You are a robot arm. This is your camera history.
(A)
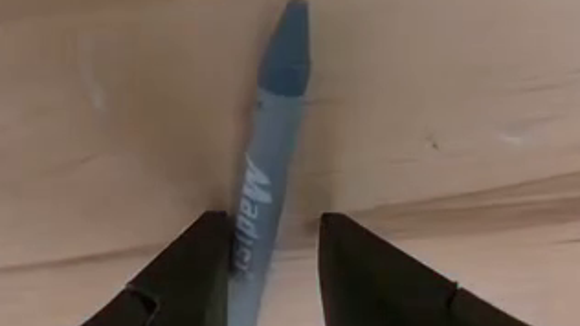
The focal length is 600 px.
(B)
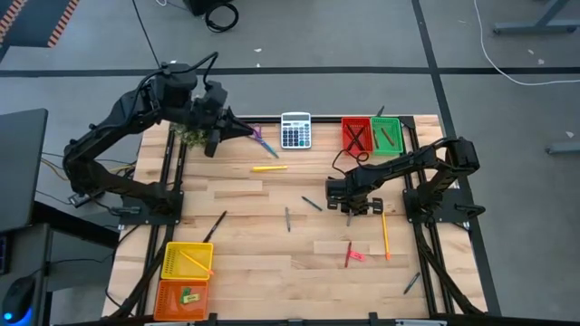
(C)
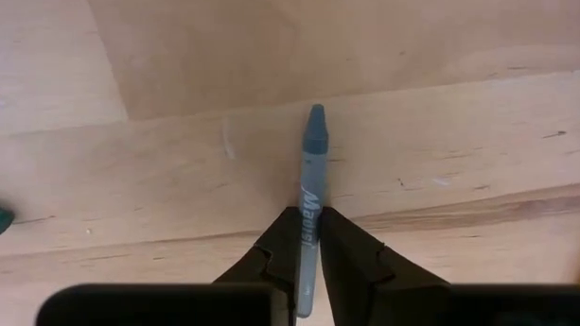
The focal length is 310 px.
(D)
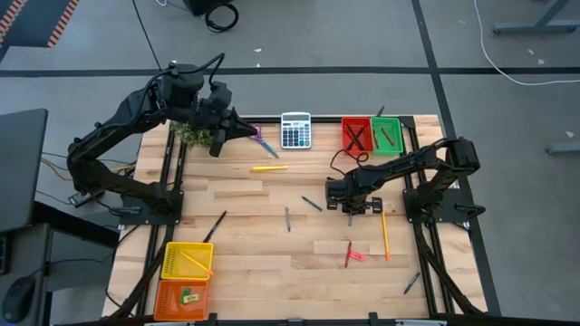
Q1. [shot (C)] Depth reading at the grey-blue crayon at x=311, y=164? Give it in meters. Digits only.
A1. 0.096

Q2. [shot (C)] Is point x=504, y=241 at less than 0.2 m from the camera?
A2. Yes.

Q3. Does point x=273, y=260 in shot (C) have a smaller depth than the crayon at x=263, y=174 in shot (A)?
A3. Yes.

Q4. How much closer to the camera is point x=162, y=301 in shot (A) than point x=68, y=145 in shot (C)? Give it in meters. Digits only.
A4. 0.024

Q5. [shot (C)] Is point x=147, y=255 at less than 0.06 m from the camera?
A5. No.

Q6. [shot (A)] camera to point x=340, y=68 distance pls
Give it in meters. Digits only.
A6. 0.096

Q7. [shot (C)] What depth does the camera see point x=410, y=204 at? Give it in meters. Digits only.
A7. 0.108

